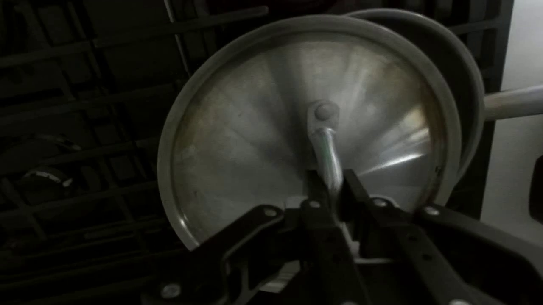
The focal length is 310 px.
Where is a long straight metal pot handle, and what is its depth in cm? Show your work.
Pixel: (515, 102)
Endpoints: (512, 90), (515, 117)
Apparent size = √((515 - 512)² + (117 - 90)²) = 27 px
True size ≈ 2.2 cm
Depth = focal length · true size / apparent size = 310 · 2.2 / 27 = 25.3 cm
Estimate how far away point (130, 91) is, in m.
0.308
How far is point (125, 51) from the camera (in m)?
0.312
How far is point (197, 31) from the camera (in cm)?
30.2
